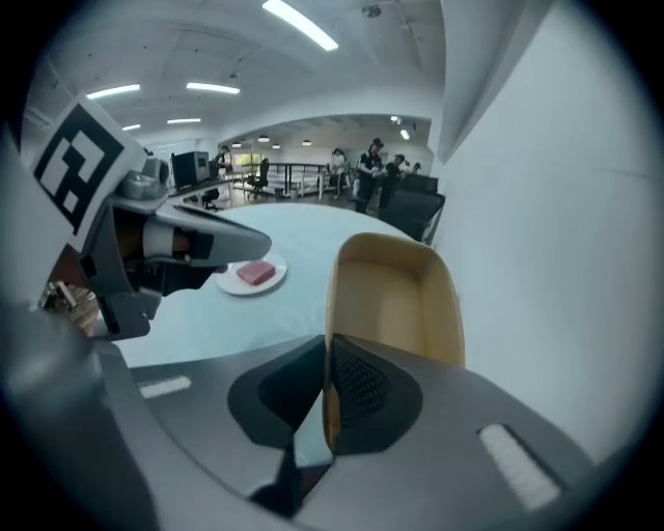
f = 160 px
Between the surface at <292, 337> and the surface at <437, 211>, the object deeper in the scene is the surface at <437, 211>.
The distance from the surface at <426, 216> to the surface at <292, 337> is 1.40 meters.
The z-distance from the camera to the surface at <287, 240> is 0.49 meters.
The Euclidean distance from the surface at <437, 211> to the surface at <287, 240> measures 1.26 meters.
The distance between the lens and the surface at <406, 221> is 1.34 meters.
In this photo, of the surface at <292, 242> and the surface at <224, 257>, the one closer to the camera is the surface at <224, 257>.
